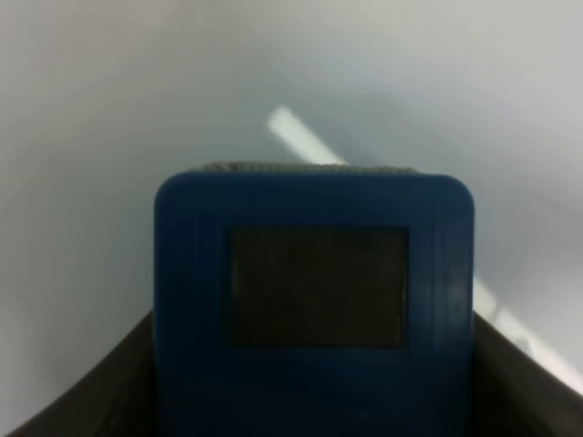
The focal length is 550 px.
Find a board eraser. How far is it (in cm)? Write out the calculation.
Pixel: (314, 291)
Edge pixels: (155, 299), (471, 299)
Span in the image = 471 - 155 = 316 px
Physical span ≈ 5.3 cm
Depth = focal length × physical span / span in the image = 550 × 5.3 / 316 = 9.2 cm
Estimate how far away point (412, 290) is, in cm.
9.3
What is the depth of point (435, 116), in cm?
16.3
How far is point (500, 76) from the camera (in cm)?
16.3
